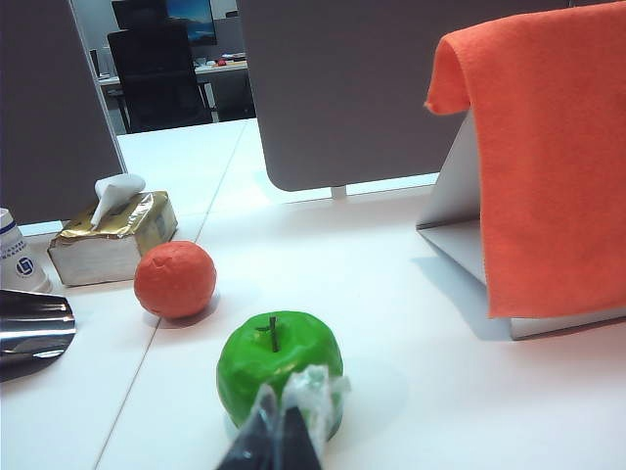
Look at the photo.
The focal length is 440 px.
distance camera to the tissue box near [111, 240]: 49 centimetres
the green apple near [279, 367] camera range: 25 centimetres
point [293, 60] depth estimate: 57 centimetres
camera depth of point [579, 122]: 31 centimetres
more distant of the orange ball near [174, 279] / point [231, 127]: point [231, 127]
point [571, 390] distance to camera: 30 centimetres
